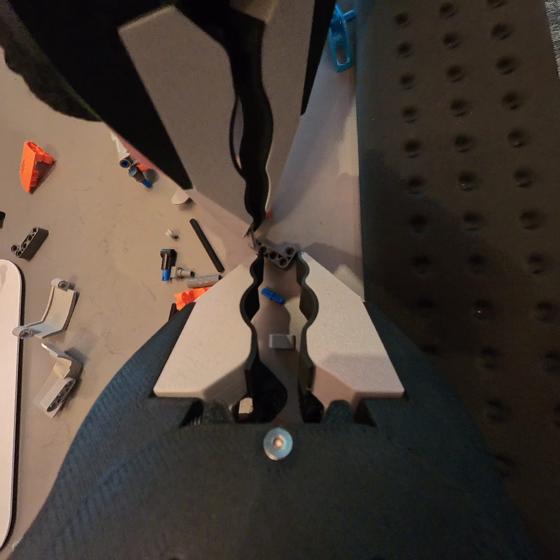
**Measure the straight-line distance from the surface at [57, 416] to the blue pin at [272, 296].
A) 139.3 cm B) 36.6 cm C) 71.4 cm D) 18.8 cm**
D)

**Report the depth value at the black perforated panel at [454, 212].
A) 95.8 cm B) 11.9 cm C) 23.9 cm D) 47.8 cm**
B)

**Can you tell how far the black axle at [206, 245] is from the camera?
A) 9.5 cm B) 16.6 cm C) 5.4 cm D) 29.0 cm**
B)

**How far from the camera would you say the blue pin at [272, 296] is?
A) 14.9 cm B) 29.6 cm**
A)

